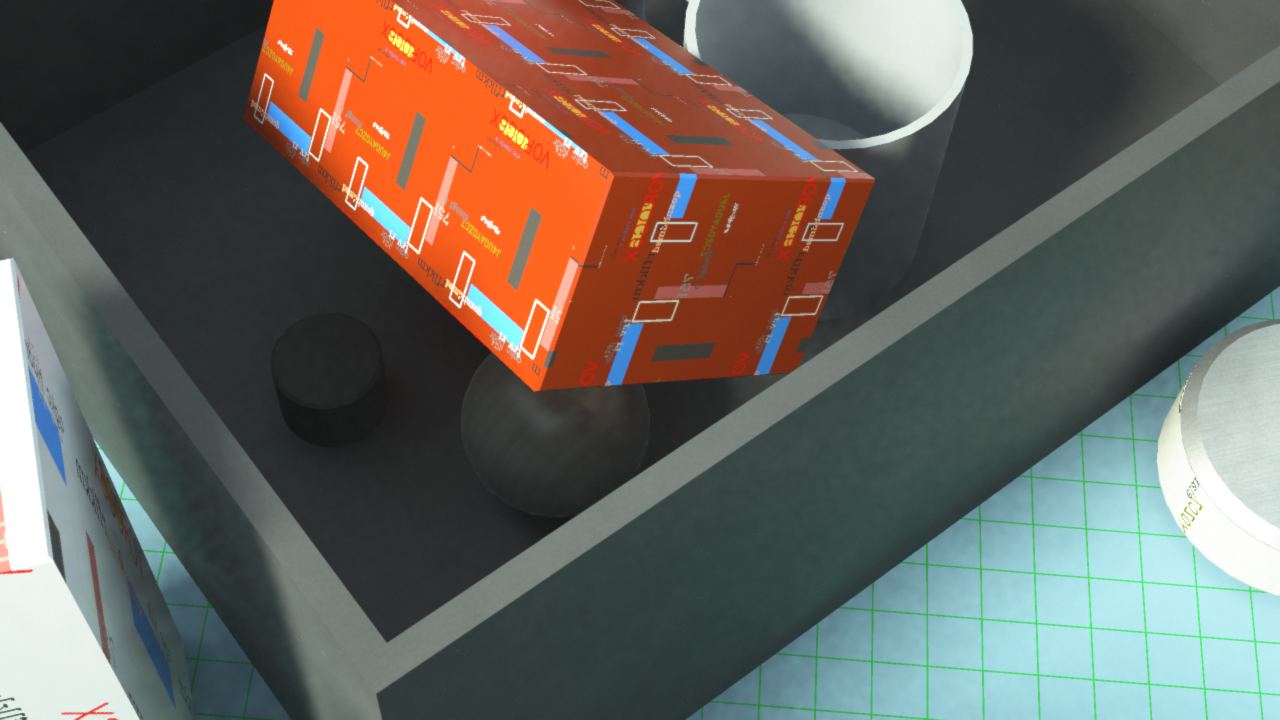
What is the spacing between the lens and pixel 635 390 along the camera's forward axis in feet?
1.87

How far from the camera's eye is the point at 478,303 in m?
0.49

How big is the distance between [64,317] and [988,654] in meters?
0.28

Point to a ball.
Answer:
(552, 440)

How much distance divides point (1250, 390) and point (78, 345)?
34.5 centimetres

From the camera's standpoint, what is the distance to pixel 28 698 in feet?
1.35

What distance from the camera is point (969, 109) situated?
68.2 centimetres

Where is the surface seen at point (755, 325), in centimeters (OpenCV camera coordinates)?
(3.1, -0.9, 51.7)

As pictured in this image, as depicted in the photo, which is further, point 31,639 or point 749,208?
point 749,208

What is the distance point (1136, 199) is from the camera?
1.559 ft

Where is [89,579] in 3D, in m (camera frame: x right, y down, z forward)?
(-0.115, 0.046, 0.405)

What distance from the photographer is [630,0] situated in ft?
2.05

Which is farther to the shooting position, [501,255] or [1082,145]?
[1082,145]

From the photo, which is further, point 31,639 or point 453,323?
point 453,323

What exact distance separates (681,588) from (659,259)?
0.08 meters

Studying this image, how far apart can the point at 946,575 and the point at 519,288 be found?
0.619 feet

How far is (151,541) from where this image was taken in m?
0.59

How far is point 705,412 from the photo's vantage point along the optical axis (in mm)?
617
